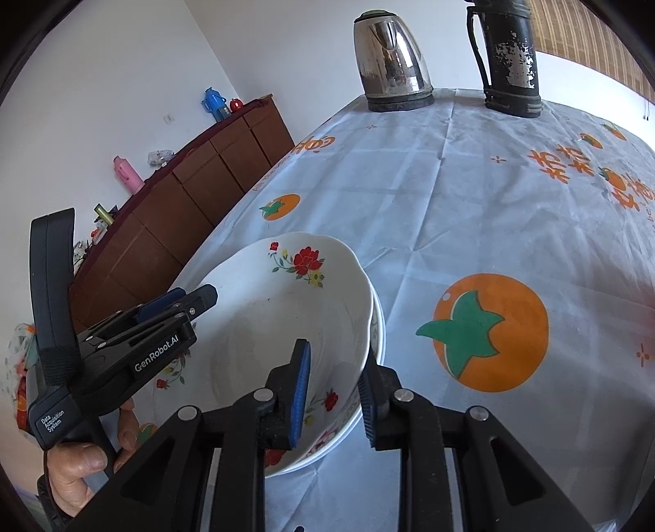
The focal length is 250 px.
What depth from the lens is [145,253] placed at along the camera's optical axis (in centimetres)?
138.6

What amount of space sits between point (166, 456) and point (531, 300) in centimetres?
21.9

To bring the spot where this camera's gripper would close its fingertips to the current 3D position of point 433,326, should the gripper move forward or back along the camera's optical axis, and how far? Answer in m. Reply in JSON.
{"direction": "forward", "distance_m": 0.030}

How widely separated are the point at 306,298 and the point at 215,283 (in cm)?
8.4

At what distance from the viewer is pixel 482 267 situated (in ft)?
0.558

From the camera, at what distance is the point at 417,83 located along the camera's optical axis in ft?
1.268

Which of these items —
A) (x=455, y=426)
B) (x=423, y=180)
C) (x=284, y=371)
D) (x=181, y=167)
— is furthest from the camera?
(x=181, y=167)

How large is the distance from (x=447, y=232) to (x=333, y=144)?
29.3cm

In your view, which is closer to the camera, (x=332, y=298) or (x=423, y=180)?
(x=332, y=298)

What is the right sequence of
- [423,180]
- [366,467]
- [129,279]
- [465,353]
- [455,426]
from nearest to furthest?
[455,426]
[366,467]
[465,353]
[423,180]
[129,279]

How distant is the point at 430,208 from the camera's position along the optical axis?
0.742ft

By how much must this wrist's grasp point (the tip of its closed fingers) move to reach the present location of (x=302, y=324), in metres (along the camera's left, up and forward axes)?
(0.020, 0.008, 0.035)

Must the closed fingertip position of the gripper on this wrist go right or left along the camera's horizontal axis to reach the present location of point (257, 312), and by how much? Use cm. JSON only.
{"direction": "left", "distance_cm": 5.7}

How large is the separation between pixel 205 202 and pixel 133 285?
827 mm

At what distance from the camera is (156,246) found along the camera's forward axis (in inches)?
57.25

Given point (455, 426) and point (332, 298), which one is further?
point (332, 298)

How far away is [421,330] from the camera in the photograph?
16.1cm

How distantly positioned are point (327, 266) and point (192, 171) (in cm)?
187.6

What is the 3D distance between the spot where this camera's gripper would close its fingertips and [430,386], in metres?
0.067

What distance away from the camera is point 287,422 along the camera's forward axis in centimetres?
7.0

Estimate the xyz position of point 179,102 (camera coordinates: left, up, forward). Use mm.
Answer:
(1360, 1622, 1531)

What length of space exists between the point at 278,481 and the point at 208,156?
202.8 cm

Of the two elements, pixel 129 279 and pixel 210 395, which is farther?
pixel 129 279

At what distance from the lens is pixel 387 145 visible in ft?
1.092

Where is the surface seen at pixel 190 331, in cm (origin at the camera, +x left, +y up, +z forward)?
(8.0, -2.9, 12.7)

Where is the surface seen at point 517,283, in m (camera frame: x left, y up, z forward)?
(-0.141, -0.001, 0.151)

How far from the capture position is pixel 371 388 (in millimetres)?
84
